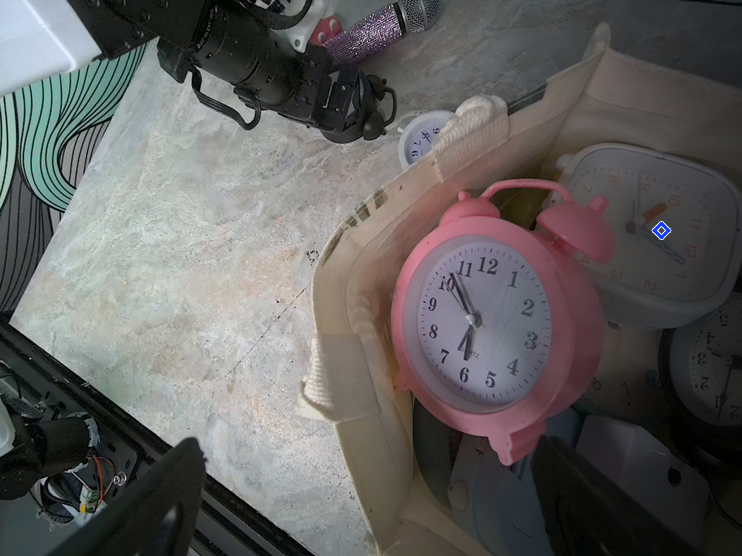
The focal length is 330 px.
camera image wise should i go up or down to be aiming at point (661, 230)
up
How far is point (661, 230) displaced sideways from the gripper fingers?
right: 16.6 centimeters
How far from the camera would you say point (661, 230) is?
18.7 centimeters
